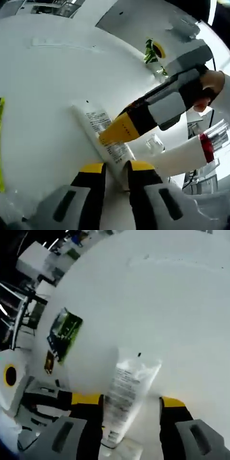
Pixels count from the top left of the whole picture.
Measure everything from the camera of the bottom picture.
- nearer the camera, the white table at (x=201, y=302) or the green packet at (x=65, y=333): white table
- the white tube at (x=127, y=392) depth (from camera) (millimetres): 117
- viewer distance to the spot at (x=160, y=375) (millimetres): 114
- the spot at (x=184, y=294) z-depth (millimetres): 118
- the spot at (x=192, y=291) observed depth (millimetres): 112
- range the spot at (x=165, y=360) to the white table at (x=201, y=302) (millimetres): 108
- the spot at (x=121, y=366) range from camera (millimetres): 128
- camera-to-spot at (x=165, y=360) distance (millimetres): 114
